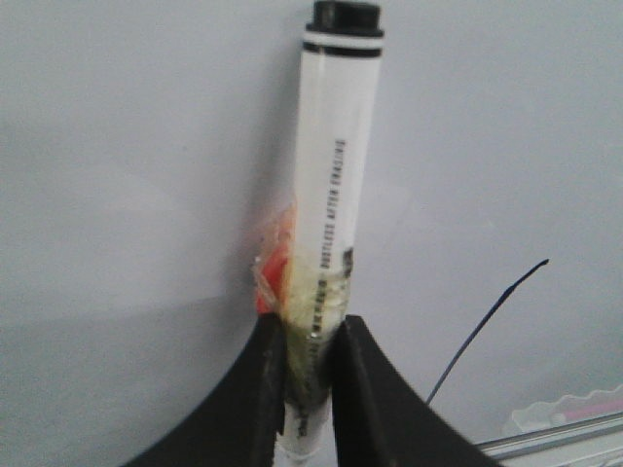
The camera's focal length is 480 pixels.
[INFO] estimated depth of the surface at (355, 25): 3.5 inches
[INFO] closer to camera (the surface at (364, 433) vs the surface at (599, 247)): the surface at (364, 433)
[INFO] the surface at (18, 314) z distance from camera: 4.9 inches
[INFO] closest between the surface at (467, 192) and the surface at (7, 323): the surface at (7, 323)
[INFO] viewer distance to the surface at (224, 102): 4.2 inches
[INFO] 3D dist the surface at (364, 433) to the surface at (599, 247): 6.1 inches
